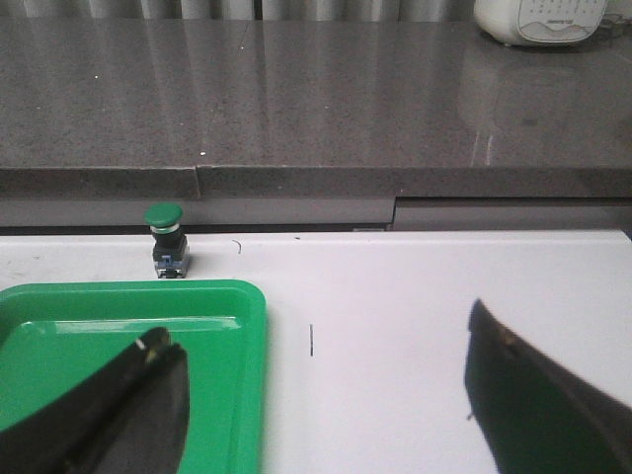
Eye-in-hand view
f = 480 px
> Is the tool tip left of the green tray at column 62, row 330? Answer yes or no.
No.
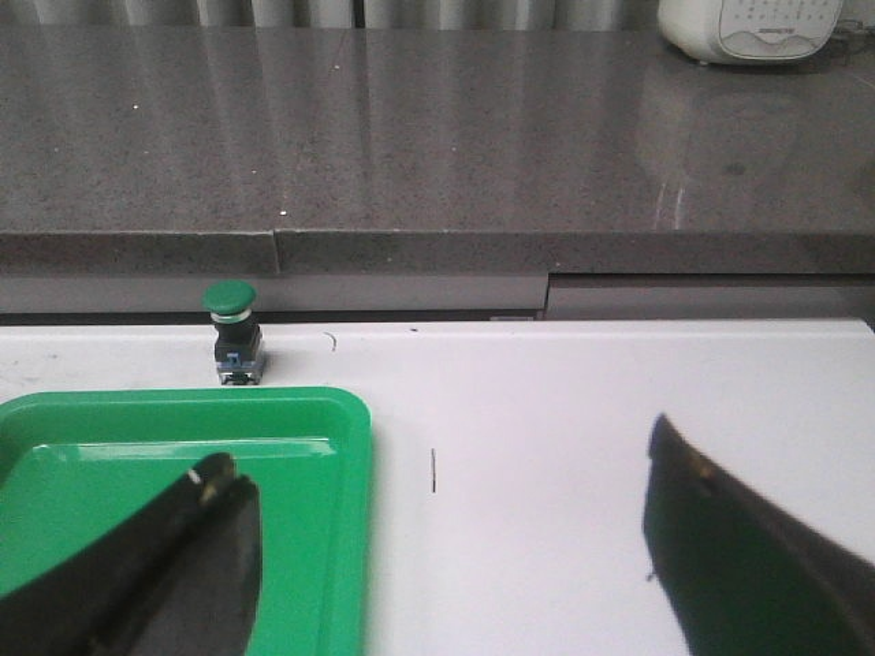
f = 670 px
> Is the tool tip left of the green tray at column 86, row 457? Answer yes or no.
No.
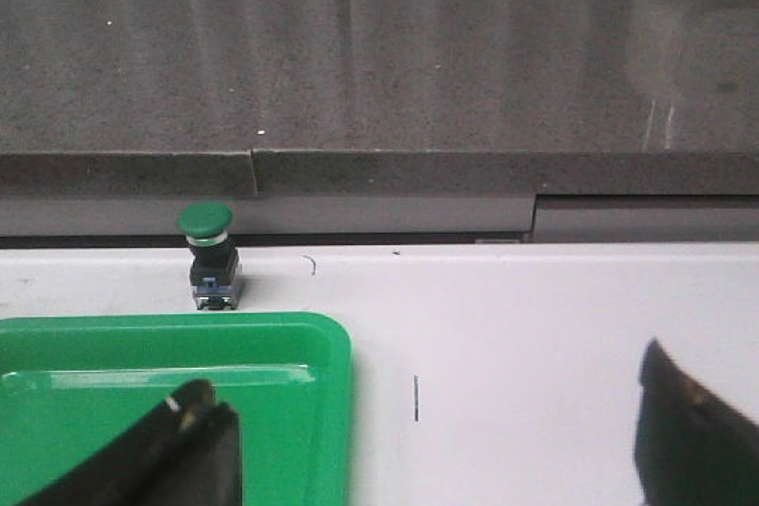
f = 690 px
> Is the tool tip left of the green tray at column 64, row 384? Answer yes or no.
No.
